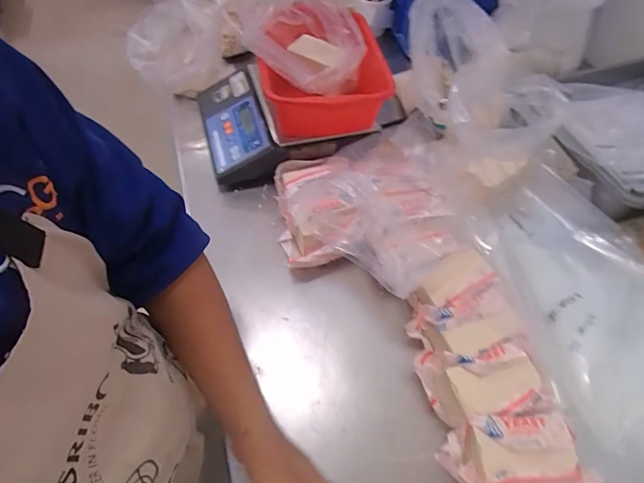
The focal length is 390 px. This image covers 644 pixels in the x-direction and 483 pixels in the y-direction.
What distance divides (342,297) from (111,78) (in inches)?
28.41

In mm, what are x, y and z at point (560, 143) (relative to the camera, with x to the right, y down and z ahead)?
(421, -173, 696)

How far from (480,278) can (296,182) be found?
1.091ft

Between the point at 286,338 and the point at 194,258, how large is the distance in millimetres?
231

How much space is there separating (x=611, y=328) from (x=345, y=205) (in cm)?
45.2

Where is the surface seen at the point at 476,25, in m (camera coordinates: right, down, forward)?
(0.289, -0.405, 0.737)

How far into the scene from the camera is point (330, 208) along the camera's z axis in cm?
65.7

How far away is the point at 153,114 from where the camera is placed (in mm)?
897

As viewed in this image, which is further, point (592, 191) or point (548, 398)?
point (592, 191)

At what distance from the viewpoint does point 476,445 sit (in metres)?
0.47

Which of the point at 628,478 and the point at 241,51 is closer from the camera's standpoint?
the point at 628,478

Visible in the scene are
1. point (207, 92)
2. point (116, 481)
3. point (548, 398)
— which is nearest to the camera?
point (116, 481)

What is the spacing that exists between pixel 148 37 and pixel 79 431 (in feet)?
2.98

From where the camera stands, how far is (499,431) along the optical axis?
1.567 feet

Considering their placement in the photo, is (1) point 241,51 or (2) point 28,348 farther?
(1) point 241,51

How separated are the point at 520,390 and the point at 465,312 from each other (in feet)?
0.39

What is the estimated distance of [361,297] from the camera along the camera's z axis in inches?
25.43

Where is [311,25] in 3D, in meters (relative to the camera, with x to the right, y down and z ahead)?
(-0.020, -0.404, 0.737)

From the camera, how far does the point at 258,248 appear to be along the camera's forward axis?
685 mm

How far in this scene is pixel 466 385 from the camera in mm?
512

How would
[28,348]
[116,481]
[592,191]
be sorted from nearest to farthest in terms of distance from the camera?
1. [28,348]
2. [116,481]
3. [592,191]

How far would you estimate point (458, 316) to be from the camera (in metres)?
0.56

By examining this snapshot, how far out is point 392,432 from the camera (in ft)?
1.77
